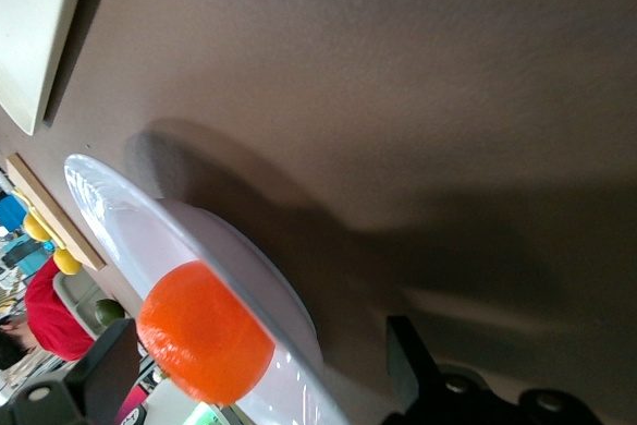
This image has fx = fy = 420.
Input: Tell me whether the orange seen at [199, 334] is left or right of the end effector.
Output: The orange seen at [199, 334]? left.
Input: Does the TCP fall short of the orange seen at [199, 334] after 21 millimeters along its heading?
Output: Yes
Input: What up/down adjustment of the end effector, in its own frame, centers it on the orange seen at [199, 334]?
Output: You'd move 22 millimeters down.
